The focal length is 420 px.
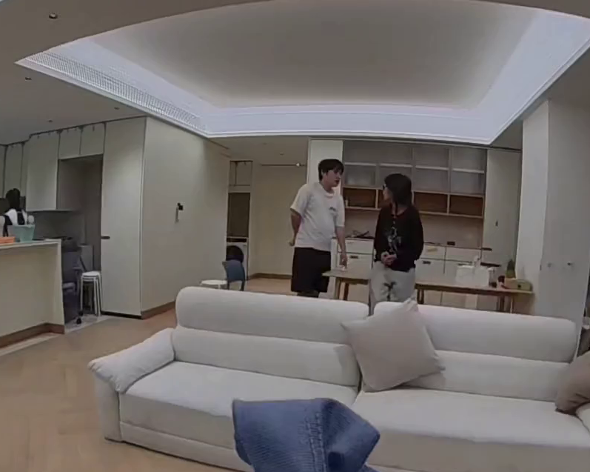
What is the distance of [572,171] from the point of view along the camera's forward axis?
2.953 meters

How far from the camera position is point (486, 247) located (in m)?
5.106

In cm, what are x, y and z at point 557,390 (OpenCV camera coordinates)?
(133.2, 74.3, 174.3)

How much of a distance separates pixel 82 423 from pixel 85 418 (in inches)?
3.01

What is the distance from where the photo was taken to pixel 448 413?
5.486ft

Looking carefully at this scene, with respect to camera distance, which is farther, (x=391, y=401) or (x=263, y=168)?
(x=263, y=168)

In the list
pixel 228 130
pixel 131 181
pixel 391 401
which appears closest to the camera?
pixel 391 401

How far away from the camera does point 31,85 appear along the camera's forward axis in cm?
315.7

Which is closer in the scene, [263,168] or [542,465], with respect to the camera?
[542,465]

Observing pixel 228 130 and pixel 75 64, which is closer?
pixel 75 64

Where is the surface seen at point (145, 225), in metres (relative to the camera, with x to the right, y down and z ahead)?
(-1.742, -0.155, 4.746)

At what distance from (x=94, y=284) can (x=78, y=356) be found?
1729mm

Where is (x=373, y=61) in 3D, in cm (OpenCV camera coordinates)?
(67.9, -159.1, 359.1)

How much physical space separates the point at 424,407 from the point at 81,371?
8.486 ft

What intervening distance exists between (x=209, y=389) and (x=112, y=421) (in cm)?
56.0

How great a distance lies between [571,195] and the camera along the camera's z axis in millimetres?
2964

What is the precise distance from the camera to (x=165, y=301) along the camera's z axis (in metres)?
5.189

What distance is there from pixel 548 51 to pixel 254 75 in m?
2.752

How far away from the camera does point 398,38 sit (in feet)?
10.031

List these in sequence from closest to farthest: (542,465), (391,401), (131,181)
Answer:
(542,465), (391,401), (131,181)

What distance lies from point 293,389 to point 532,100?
3.063 meters

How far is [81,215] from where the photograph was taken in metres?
5.437

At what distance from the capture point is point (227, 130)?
19.121 ft
